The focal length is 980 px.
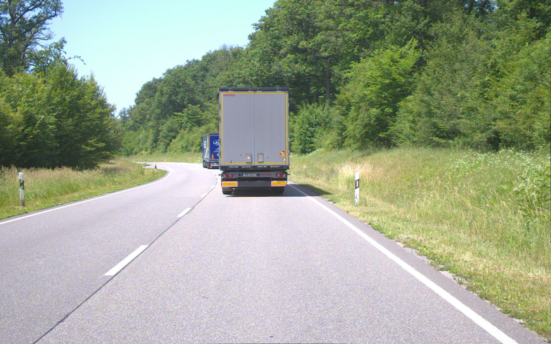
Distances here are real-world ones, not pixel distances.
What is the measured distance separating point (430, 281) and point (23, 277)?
4990 mm

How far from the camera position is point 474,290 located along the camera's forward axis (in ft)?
36.6

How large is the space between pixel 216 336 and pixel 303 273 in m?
4.54

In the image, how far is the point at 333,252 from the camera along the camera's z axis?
15435 millimetres

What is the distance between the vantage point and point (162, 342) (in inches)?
314

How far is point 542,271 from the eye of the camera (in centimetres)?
1294

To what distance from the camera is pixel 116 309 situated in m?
9.60

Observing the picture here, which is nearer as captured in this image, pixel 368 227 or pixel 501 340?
pixel 501 340

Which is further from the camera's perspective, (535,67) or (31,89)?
(31,89)

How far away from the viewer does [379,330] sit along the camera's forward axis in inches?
337

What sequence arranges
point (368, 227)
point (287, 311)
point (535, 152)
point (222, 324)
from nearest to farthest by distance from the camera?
1. point (222, 324)
2. point (287, 311)
3. point (368, 227)
4. point (535, 152)

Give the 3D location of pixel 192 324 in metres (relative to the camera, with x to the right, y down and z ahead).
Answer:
(-0.72, 1.39, 8.81)

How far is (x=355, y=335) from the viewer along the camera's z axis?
8.37 metres

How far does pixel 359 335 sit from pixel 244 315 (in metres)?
1.38

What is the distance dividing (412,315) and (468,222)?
1191 centimetres

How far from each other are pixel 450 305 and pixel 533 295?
122 centimetres

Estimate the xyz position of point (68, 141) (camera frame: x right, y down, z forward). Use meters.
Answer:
(-14.61, -1.89, 70.15)

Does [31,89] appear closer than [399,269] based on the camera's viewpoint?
No

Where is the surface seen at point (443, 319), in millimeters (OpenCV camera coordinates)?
(1594, 1409, 9211)

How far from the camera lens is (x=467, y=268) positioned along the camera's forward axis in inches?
518

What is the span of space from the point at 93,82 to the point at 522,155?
46794mm

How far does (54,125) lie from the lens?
2515 inches

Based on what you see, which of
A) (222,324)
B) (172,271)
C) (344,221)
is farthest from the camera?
(344,221)
